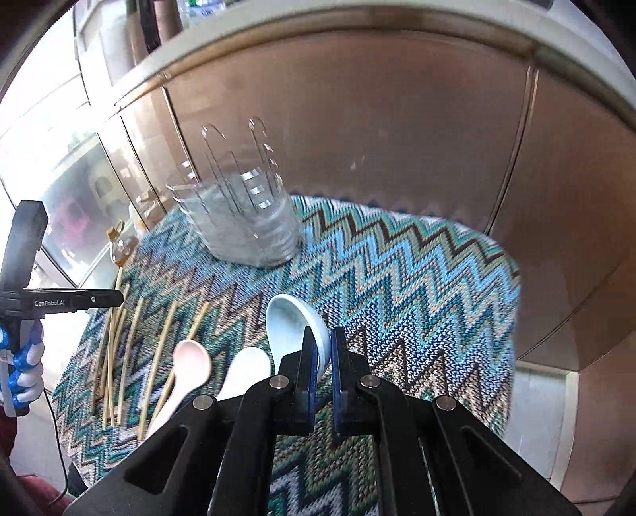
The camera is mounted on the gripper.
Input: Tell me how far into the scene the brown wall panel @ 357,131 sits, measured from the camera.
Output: 27.6 cm
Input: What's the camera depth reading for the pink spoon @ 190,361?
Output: 21.6 cm
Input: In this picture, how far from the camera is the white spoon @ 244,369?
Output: 21.4 cm
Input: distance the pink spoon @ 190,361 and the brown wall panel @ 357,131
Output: 33.4 cm
